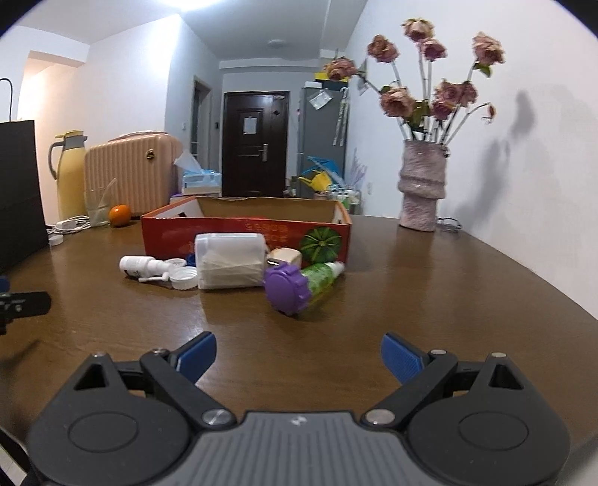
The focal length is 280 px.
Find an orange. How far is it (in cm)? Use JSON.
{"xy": [119, 217], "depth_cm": 59.5}
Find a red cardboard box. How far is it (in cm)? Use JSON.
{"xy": [316, 228], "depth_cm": 37.7}
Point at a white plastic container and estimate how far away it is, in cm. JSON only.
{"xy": [229, 260], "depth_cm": 31.5}
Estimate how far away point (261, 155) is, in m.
4.543
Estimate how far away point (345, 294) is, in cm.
33.6
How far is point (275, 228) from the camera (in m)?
0.380
